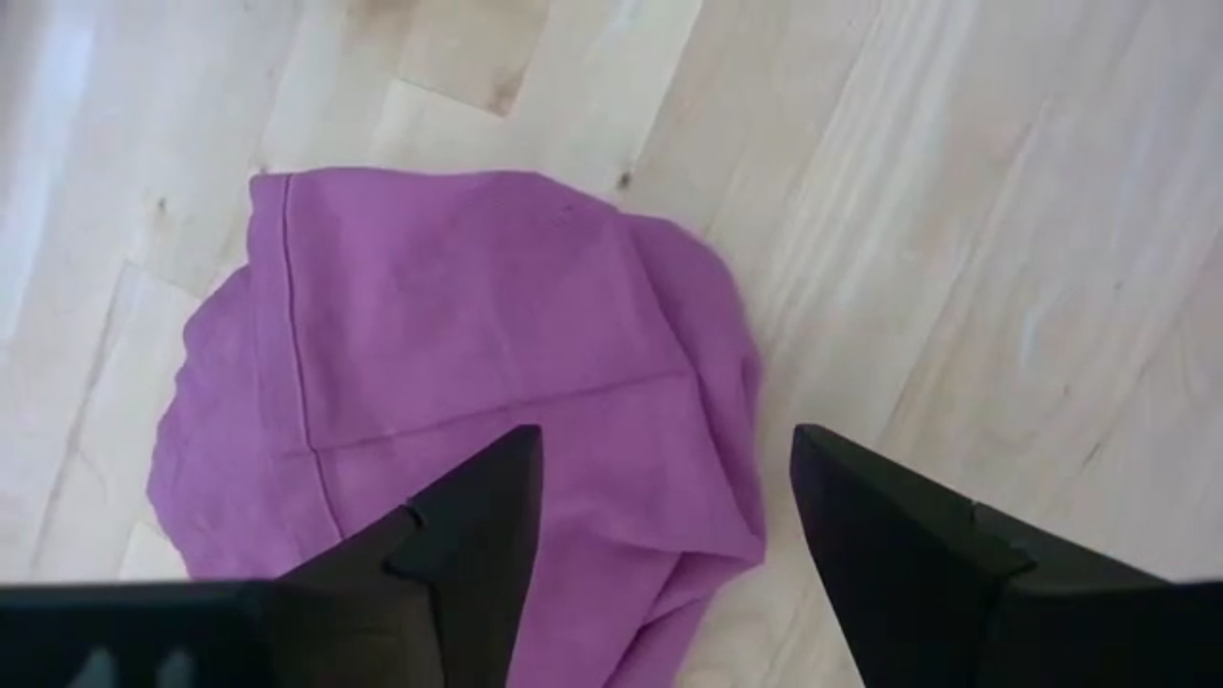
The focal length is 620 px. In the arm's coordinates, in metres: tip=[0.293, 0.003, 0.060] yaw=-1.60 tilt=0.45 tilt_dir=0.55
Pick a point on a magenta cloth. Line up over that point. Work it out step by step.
Magenta cloth: at (459, 383)
Going straight down, the gripper lands at: (707, 428)
Error right in the picture ≈ -0.067 m
Error up in the picture ≈ 0.011 m
Picture right, in the arm's axes = (cos(yaw), sin(yaw)) = (cos(-1.60), sin(-1.60)) = (-0.029, -1.000)
Picture up, in the arm's axes = (-sin(yaw), cos(yaw)) = (1.000, -0.029)
Move = error right × picture right + error up × picture up = -0.067 × (-0.029, -1.000) + 0.011 × (1.000, -0.029) = (0.013, 0.067) m
Goal = tip + move = (0.293, 0.003) + (0.013, 0.067) = (0.306, 0.070) m
Distance to move = √(0.013² + 0.067²) = 0.068 m
Lined up before the move (within 0.02 m)? 0.068 ≥ 0.02, so no
